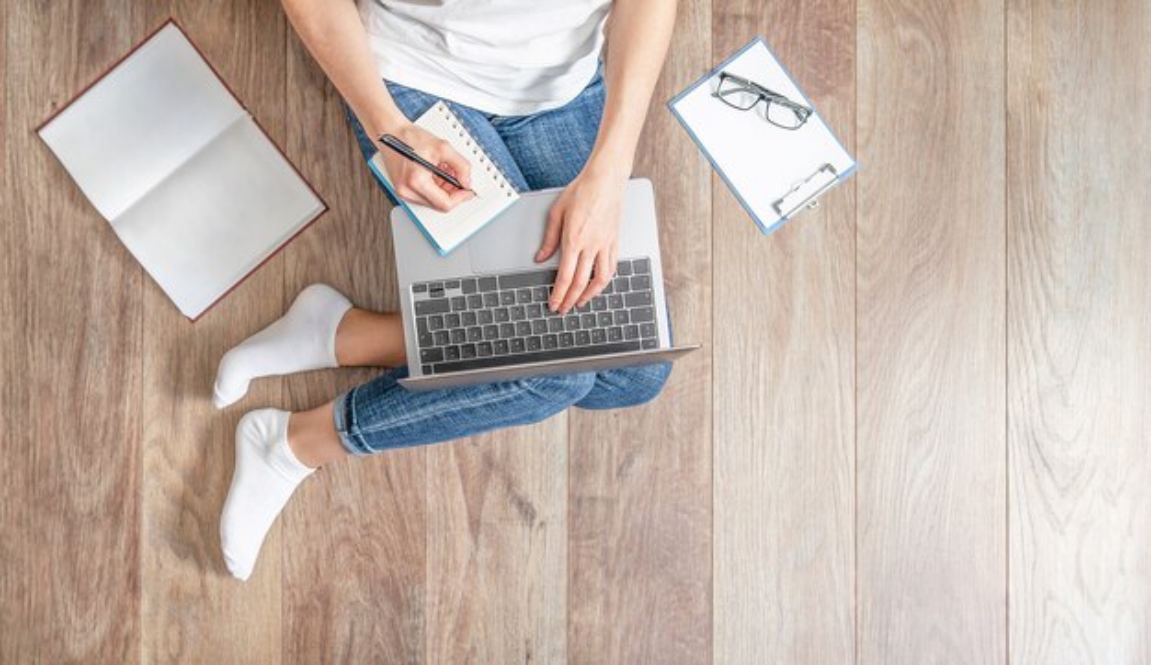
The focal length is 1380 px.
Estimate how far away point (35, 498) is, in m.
1.802
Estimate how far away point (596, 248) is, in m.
1.548
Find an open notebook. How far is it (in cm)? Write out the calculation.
Position in the image: (182, 169)
Opposite edges: (105, 74), (256, 265)
Size in pixels = sqrt((256 - 105)**2 + (265 - 74)**2) = 243 px
Actual size ~ 32.0 cm
Distance from the camera = focal length * actual size / size in pixels = 1380 * 32.0 / 243 = 181.7 cm
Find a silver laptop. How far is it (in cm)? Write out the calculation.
Position in the image: (513, 294)
Opposite edges: (403, 309), (660, 291)
Size in pixels = sqrt((660 - 403)**2 + (309 - 291)**2) = 258 px
Actual size ~ 29.7 cm
Distance from the camera = focal length * actual size / size in pixels = 1380 * 29.7 / 258 = 158.9 cm
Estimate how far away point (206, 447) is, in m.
1.827
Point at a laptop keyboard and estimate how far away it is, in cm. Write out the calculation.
Position in the image: (528, 320)
Opposite edges: (416, 327), (653, 311)
Size in pixels = sqrt((653 - 416)**2 + (327 - 311)**2) = 238 px
Actual size ~ 27.4 cm
Distance from the camera = focal length * actual size / size in pixels = 1380 * 27.4 / 238 = 158.9 cm
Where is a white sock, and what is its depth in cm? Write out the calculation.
Position in the image: (258, 487)
Opposite edges: (238, 577), (276, 410)
Size in pixels = sqrt((276 - 238)**2 + (577 - 410)**2) = 171 px
Actual size ~ 22.2 cm
Distance from the camera = focal length * actual size / size in pixels = 1380 * 22.2 / 171 = 179.2 cm
